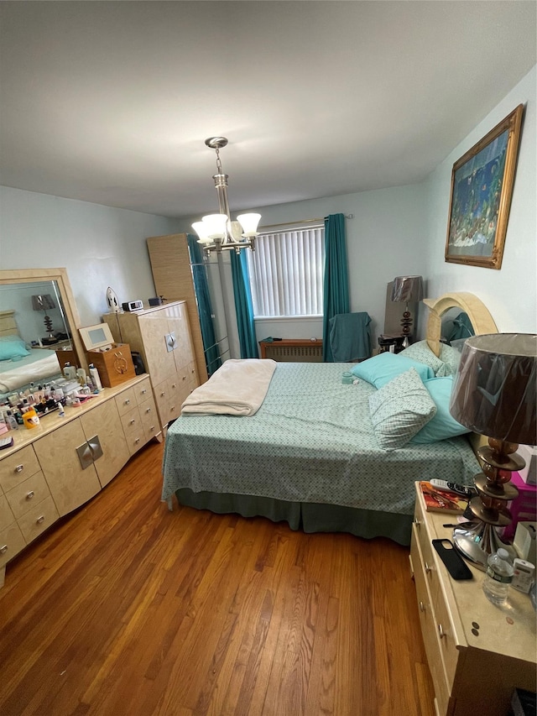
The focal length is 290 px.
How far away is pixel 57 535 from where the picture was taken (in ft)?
6.50

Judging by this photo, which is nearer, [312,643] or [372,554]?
[312,643]

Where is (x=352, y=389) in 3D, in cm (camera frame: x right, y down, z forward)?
(71, 26, 240)

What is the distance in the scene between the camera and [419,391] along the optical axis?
5.64 ft

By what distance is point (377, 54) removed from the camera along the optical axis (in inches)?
41.9

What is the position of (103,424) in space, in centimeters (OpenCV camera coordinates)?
(-134, 54, 233)

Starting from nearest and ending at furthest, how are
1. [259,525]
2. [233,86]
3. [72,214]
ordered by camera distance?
1. [233,86]
2. [259,525]
3. [72,214]

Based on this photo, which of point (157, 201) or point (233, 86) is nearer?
point (233, 86)

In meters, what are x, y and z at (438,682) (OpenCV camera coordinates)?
(0.60, 1.14, 1.01)

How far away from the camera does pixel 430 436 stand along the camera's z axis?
159 cm

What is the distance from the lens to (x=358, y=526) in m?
1.75

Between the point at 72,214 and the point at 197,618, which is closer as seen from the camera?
the point at 197,618

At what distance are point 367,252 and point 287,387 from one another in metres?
2.23

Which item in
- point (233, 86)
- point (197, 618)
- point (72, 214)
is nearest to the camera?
point (233, 86)

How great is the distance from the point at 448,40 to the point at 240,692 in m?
2.63

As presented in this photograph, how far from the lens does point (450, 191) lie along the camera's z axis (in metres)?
2.23

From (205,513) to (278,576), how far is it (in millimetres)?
711

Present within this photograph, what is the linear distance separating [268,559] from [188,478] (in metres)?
0.73

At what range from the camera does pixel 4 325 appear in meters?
2.07

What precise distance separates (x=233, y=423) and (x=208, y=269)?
286cm

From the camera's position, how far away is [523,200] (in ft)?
4.25

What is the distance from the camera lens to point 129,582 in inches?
65.0

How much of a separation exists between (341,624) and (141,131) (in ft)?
8.65
